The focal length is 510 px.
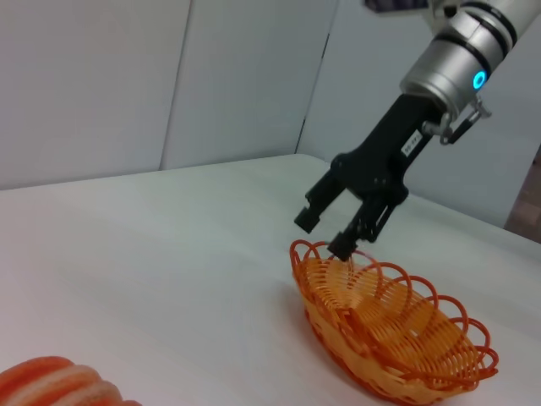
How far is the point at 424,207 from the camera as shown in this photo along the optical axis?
804 millimetres

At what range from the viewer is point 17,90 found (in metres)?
0.456

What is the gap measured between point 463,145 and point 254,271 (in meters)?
0.520

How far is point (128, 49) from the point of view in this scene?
21.53 inches

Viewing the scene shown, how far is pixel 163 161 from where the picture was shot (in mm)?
654

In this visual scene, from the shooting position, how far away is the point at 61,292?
347 mm

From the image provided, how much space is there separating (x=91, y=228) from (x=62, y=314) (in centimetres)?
13.4

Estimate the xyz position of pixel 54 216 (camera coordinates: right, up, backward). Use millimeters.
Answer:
(-183, -9, -452)

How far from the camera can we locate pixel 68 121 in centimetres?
51.3

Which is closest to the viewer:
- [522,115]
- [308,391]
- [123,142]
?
[308,391]

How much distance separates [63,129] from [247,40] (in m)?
0.310

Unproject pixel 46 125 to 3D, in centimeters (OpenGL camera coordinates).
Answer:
(-20.7, 7.6, -49.5)

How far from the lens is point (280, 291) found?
0.425m

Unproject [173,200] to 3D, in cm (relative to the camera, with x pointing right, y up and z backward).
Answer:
(-9.9, 0.5, -56.1)

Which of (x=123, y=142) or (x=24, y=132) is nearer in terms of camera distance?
(x=24, y=132)

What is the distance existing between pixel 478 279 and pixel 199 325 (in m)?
0.349

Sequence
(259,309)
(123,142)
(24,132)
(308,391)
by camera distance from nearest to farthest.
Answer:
(308,391), (259,309), (24,132), (123,142)

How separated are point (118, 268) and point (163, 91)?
284 millimetres

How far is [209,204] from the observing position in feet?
1.903

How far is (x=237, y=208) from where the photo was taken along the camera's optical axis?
58.8 centimetres

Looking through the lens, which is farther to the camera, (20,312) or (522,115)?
(522,115)
